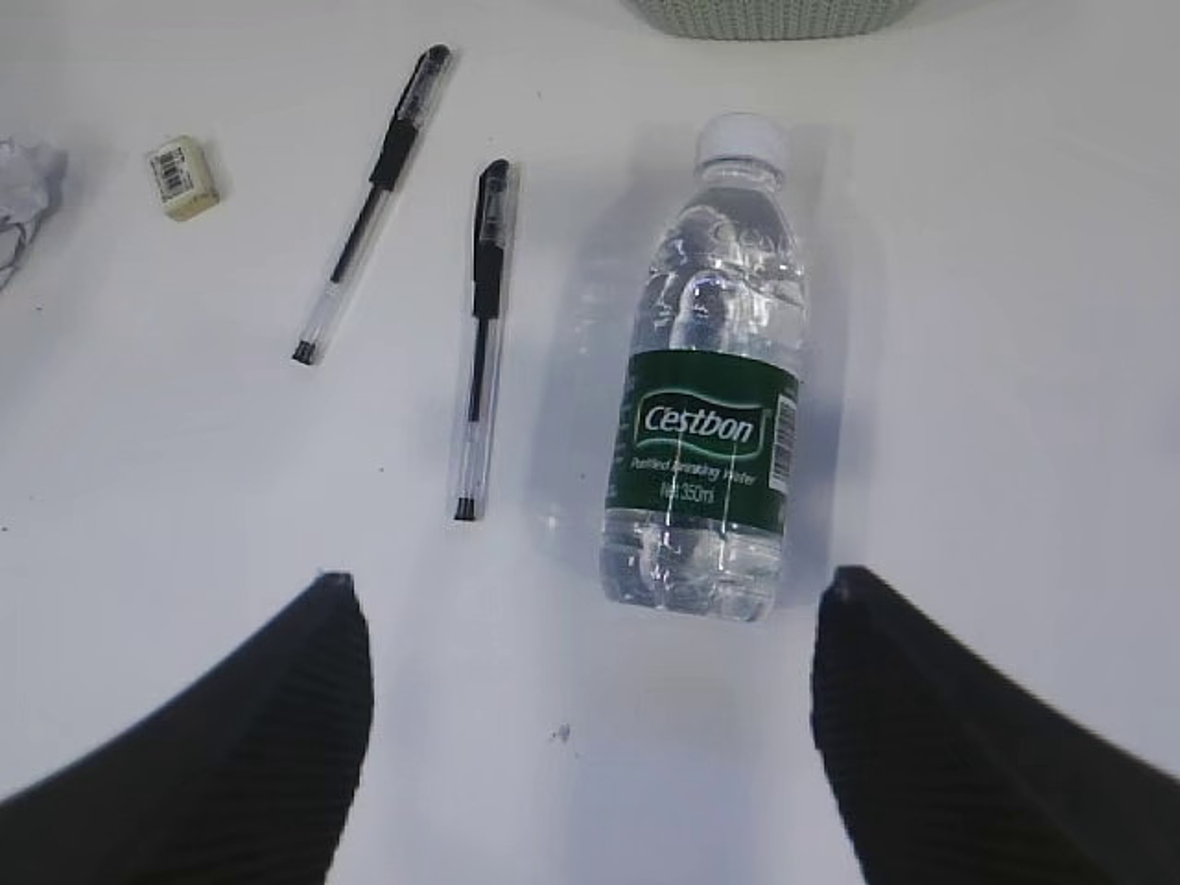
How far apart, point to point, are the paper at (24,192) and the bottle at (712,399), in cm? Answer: 35.1
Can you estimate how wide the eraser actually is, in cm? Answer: 2.4
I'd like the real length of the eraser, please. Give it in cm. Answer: 3.5
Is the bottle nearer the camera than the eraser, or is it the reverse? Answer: bottle
